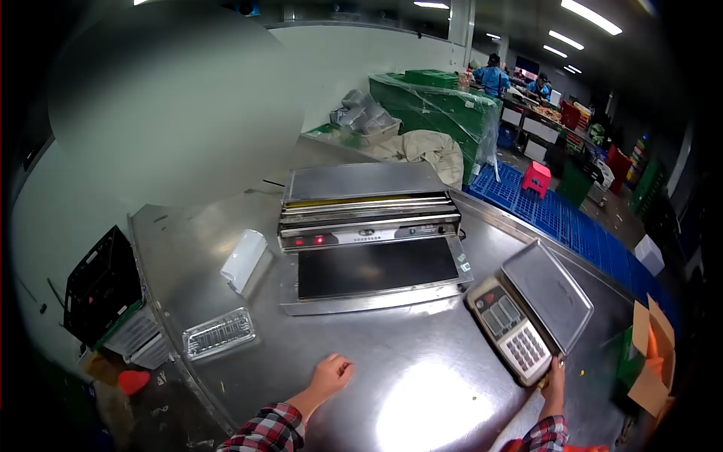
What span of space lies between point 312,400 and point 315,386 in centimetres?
3.4

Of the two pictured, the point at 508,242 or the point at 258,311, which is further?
the point at 508,242

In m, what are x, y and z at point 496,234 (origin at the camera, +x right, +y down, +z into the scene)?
(0.507, 0.031, 0.802)

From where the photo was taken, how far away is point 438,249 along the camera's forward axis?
1.977 ft

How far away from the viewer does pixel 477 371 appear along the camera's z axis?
44.8 cm

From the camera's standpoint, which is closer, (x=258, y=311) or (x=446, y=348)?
(x=446, y=348)

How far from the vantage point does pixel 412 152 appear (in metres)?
1.839

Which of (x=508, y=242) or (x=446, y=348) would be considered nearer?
(x=446, y=348)

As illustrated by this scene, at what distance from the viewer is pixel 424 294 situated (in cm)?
57.2

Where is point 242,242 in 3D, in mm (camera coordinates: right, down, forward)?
(-379, 49, 641)

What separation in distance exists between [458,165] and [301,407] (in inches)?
75.10

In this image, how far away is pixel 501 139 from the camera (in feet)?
10.118

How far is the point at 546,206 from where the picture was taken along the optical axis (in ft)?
6.352

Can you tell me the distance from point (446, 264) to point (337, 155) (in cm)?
82.1

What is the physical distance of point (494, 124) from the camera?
5.726 ft

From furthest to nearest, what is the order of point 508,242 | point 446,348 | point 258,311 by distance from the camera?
point 508,242
point 258,311
point 446,348

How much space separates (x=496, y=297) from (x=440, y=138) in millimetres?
1588

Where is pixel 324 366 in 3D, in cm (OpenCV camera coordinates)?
(-9.0, 30.2, 42.8)

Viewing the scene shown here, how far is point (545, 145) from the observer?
281.7cm

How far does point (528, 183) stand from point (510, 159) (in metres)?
0.886

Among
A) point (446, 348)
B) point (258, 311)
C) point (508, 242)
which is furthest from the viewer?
point (508, 242)

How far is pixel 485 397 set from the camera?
0.396m

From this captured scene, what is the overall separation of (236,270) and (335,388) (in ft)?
1.379
